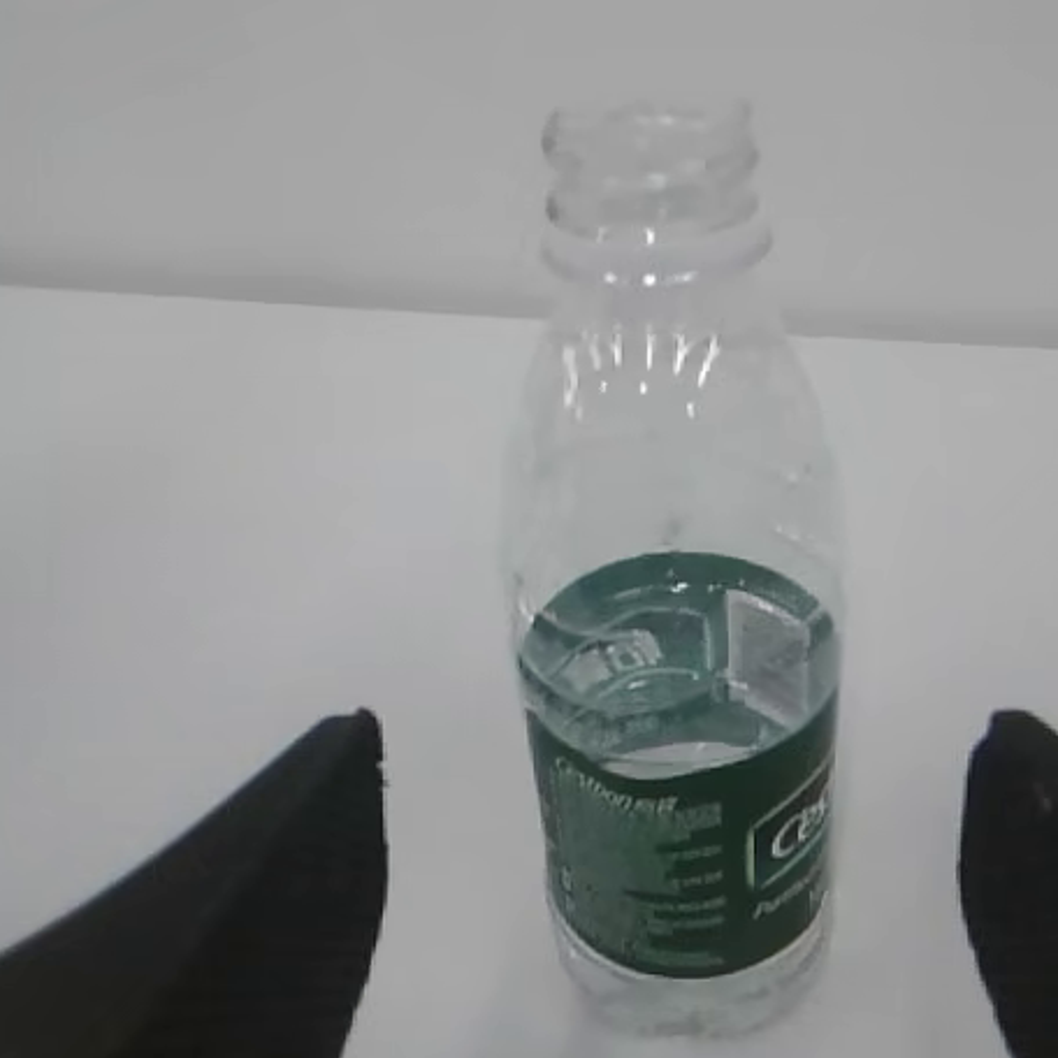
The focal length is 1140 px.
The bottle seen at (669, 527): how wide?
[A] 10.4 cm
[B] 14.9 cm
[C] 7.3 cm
A
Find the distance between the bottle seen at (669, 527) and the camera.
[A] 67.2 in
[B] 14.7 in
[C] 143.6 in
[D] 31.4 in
B
